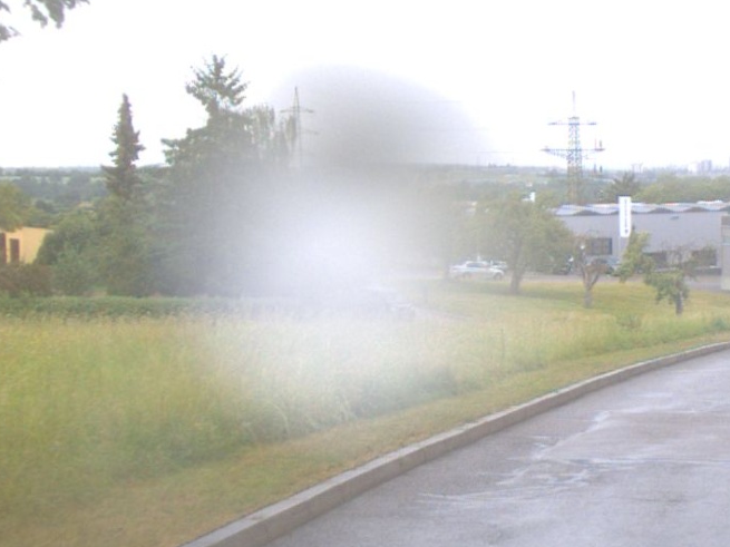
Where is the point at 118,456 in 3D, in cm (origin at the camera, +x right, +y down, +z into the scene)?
(-165, 118, 1244)

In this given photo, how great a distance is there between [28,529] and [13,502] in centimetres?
30

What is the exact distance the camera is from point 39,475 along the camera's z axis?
11.5 meters

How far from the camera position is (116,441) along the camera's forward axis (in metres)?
12.9

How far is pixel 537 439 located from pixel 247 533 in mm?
8139

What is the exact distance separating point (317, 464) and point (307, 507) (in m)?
2.06

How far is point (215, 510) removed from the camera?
11199 millimetres

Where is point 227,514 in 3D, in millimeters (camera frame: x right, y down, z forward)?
(-819, 1389, 11067)

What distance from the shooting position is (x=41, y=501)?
10838 mm

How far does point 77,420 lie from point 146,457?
21.1 inches

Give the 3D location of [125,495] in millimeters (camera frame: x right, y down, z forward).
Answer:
(-1513, 1347, 11716)

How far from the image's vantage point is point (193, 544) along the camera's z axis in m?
10.0

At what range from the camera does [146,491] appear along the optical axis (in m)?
11.9

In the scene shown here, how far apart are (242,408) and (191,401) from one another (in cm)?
46

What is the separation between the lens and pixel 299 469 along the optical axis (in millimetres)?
13282

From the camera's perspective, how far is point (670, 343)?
38.1 m

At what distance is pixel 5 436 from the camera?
1138 cm
